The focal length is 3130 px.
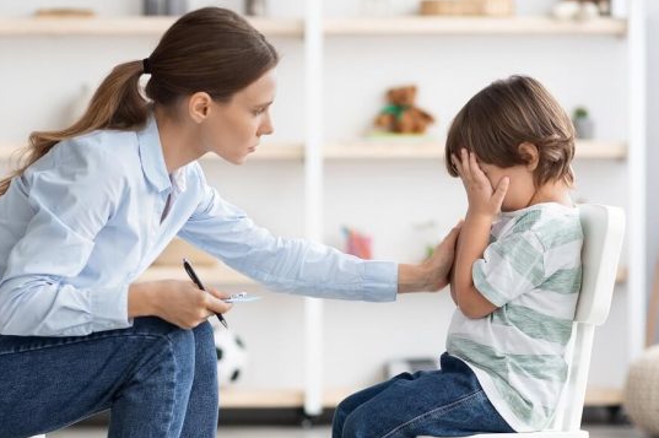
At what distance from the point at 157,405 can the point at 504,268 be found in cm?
59

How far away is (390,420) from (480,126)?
0.50 meters

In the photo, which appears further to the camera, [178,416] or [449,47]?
[449,47]

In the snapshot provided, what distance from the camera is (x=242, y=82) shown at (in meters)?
4.25

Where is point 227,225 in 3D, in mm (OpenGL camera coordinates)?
(-154, -9, -4722)

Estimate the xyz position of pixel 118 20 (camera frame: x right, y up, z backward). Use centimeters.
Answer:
(-63, 59, -934)

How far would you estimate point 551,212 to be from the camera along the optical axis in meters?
4.43

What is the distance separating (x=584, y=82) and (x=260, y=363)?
4.44 feet

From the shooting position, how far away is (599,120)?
387 inches

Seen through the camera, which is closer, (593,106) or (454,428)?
(454,428)

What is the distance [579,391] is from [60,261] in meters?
0.91

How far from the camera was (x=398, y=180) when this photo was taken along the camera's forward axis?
9862 mm

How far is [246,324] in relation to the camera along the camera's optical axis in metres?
9.91

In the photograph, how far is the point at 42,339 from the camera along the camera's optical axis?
407cm

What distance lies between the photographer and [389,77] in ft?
32.3

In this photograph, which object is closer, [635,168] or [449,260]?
[449,260]

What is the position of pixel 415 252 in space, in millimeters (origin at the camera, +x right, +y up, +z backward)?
(271, -105, -9873)

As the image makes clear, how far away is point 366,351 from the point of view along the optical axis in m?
9.91

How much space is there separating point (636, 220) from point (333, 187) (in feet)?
3.24

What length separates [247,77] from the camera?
13.9 ft

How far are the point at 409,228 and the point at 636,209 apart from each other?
0.77m
